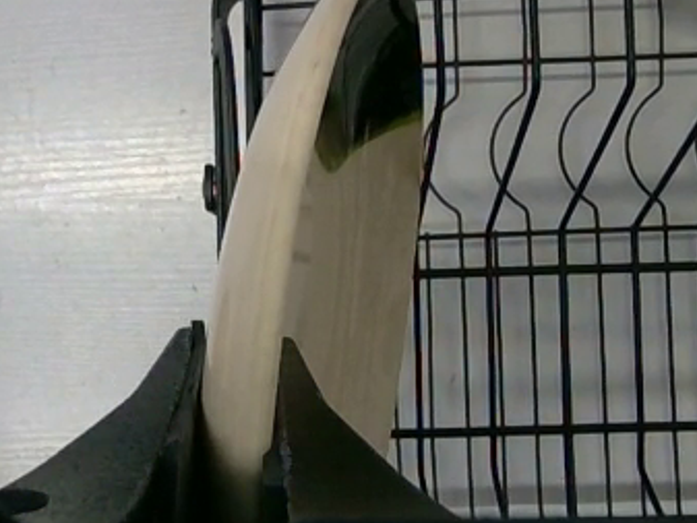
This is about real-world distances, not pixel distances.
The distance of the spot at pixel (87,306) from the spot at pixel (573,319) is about 26.7 cm.
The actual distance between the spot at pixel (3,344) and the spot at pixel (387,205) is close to 31.5 cm.
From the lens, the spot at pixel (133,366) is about 44.2 cm away.
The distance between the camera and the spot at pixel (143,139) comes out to 44.5 cm.
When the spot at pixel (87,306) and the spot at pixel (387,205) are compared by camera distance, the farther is the spot at pixel (87,306).
